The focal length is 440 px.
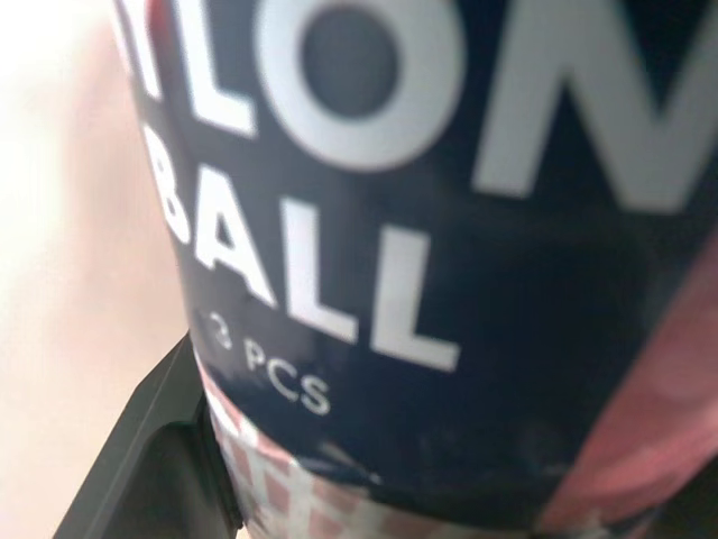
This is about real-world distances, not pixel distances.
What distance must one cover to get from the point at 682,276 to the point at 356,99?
3.3cm

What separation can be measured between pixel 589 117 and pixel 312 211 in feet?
0.080

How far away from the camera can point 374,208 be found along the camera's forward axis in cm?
3.9

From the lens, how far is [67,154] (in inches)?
5.29

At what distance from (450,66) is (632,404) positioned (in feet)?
0.123

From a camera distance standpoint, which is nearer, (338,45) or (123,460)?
(338,45)

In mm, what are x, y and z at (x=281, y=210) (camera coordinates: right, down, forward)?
(-8, -6, 43)

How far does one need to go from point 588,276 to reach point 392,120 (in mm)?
22

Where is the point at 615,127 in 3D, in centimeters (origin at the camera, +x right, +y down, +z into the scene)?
(2.0, -1.1, 3.4)

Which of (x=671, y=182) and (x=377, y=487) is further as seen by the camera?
(x=377, y=487)

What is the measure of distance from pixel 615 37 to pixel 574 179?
0.034 feet

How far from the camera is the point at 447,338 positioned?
4.3 cm

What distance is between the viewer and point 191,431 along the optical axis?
0.060 metres

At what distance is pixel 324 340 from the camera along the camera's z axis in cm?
4.8

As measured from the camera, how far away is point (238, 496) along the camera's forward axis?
0.216 ft

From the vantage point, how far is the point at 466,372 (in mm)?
44

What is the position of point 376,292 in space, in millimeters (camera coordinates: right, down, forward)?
(2, 2, 43)

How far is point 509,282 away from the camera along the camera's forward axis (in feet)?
0.128

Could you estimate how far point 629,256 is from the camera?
0.038 metres

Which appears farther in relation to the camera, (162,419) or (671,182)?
(162,419)

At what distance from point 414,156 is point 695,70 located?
2.2 centimetres
